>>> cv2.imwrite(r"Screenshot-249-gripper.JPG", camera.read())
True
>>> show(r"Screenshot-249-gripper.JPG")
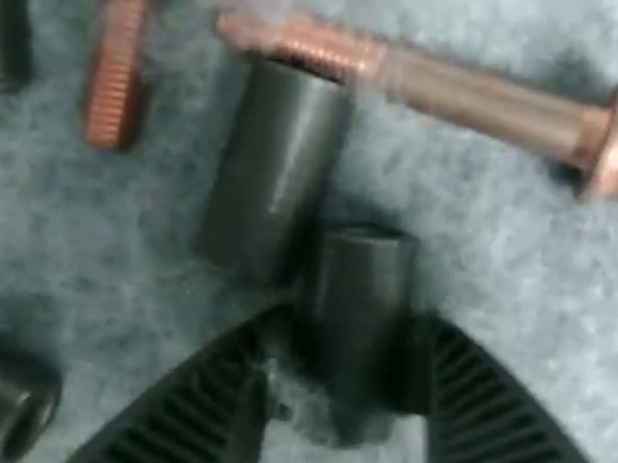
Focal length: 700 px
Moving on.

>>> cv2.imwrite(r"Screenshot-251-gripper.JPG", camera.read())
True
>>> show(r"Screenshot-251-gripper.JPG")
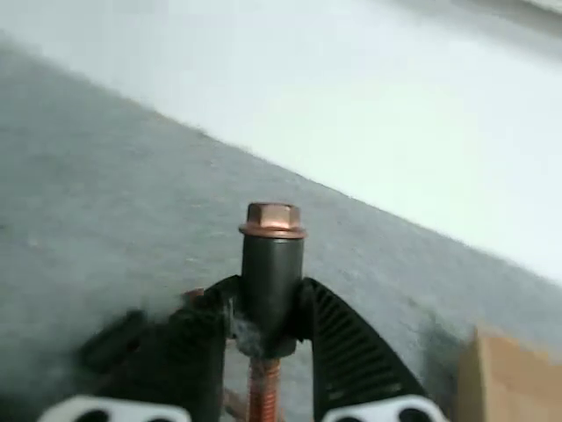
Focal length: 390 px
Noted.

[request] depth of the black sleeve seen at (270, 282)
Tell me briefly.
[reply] 117 millimeters.
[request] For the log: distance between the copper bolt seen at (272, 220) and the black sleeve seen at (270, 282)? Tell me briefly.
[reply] Close to 19 millimeters.
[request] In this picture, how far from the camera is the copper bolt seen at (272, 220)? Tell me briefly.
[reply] I'd say 119 millimeters.
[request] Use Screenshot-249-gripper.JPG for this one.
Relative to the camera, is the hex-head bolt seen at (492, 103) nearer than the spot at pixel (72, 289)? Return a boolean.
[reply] True
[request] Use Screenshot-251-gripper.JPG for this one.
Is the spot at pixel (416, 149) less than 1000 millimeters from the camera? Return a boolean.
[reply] True
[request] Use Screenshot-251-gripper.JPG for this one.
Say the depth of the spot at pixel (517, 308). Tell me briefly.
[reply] Its depth is about 392 millimeters.
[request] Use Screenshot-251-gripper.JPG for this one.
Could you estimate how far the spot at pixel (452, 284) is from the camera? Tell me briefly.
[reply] 390 millimeters or so.
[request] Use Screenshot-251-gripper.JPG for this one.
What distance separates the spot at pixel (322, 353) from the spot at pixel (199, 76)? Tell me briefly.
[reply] My estimate is 448 millimeters.
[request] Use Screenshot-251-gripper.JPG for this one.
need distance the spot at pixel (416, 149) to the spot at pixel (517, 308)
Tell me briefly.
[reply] About 192 millimeters apart.
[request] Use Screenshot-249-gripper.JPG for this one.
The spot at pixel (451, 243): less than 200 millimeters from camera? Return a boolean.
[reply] True
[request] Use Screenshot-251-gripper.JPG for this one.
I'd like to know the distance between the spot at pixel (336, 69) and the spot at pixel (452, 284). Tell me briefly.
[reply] Somewhere around 255 millimeters.
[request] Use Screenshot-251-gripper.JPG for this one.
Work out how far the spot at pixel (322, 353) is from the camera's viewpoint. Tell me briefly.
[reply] Around 95 millimeters.
